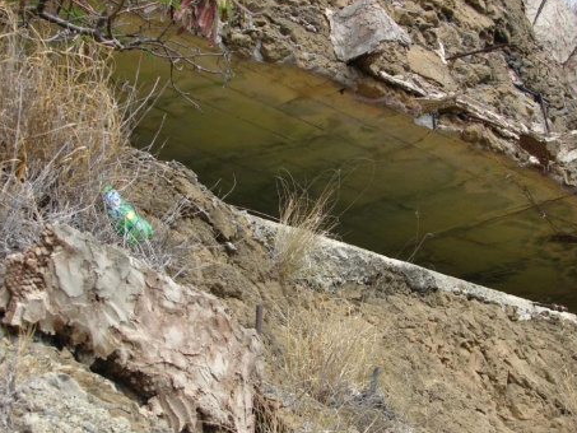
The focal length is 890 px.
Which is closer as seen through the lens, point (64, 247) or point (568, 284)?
point (64, 247)

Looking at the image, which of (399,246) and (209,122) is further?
(399,246)

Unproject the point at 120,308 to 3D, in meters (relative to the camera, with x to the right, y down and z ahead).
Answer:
(-0.62, 0.34, 3.26)

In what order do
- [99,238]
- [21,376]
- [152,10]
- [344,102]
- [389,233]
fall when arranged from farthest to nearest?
1. [389,233]
2. [344,102]
3. [152,10]
4. [99,238]
5. [21,376]

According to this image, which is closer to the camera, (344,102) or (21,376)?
(21,376)

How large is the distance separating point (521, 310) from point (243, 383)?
370 cm

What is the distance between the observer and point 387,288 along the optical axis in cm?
600

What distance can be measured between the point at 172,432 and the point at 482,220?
5144 mm

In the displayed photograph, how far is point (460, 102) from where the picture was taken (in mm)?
6507

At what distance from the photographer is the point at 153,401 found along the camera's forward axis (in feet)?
10.4

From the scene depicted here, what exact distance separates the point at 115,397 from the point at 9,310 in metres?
0.48

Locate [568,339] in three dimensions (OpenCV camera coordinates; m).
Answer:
(2.12, 0.93, 6.77)

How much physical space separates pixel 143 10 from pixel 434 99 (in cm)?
229

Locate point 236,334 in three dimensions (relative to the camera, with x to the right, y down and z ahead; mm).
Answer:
(-218, 492, 3711)

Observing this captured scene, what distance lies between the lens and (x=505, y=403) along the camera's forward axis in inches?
231

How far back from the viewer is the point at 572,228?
305 inches

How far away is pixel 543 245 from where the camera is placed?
806cm

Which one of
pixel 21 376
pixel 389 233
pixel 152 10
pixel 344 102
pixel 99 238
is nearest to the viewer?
pixel 21 376

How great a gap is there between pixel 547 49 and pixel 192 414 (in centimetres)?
743

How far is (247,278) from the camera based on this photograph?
505 centimetres

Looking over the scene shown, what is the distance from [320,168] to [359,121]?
81cm

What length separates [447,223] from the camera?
782 centimetres

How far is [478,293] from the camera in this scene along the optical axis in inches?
258
